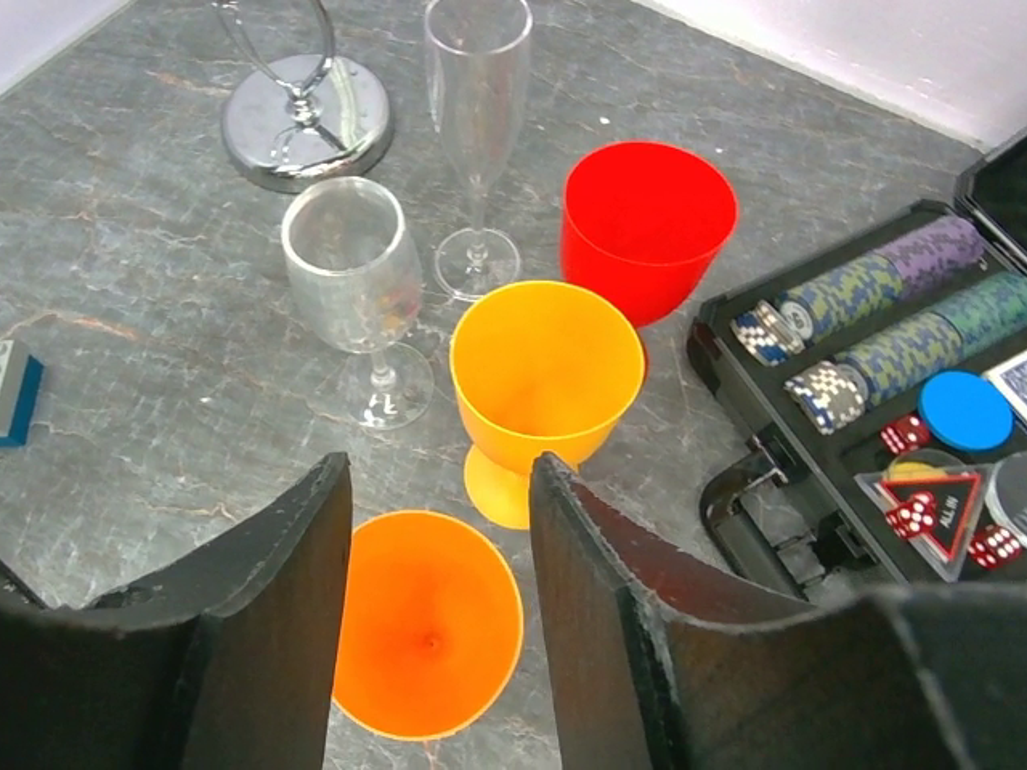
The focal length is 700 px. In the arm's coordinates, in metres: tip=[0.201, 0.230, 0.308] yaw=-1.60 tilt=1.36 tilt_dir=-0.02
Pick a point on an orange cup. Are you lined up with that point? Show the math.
Orange cup: at (434, 626)
Where the gripper would land if lowered straight down: (463, 622)
Offset right in the picture ≈ -0.015 m
Offset up in the picture ≈ 0.001 m
Picture right, in the arm's axes = (cos(yaw), sin(yaw)) = (cos(-1.60), sin(-1.60)) = (-0.029, -1.000)
Picture up, in the arm's axes = (-sin(yaw), cos(yaw)) = (1.000, -0.029)
Move = offset right × picture right + offset up × picture up = -0.015 × (-0.029, -1.000) + 0.001 × (1.000, -0.029) = (0.001, 0.015) m
Target = tip + move = (0.201, 0.230) + (0.001, 0.015) = (0.202, 0.245) m
Length of the move = √(0.001² + 0.015²) = 0.015 m
Lined up (within 0.02 m)? 0.015 < 0.02, so yes
